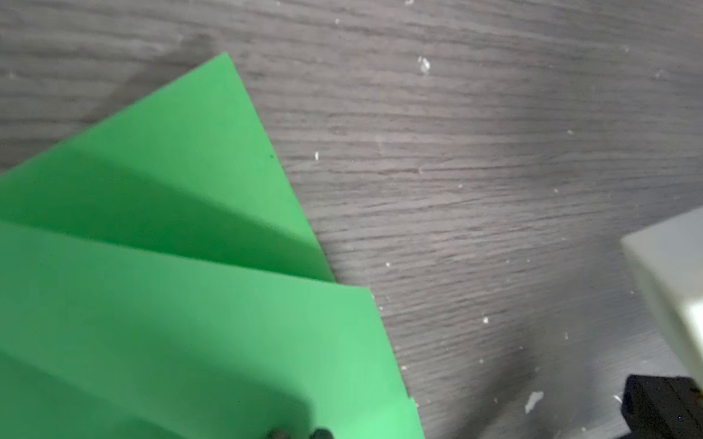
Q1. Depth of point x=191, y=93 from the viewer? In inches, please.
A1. 3.1 in

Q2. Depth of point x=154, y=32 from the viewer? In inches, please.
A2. 3.0 in

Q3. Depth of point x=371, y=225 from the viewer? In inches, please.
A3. 4.4 in

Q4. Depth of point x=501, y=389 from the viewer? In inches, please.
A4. 6.1 in

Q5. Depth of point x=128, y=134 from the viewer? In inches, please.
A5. 2.9 in

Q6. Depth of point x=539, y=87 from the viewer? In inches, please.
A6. 5.4 in

